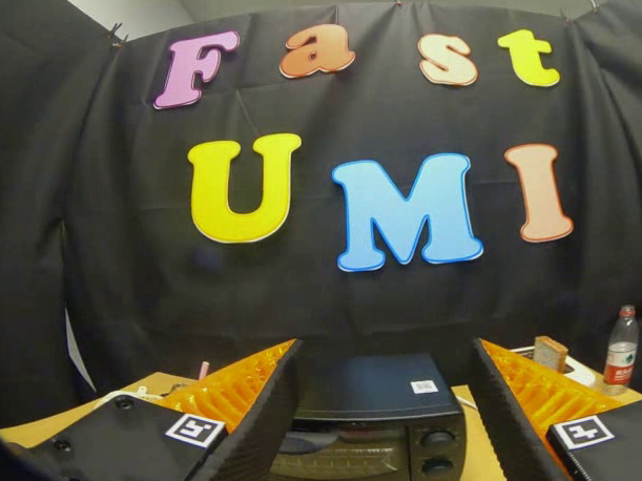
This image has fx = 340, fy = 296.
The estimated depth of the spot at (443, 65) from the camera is 78.4 cm.
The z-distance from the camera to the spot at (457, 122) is 75.7 cm.
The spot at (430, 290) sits 73.4 cm from the camera.
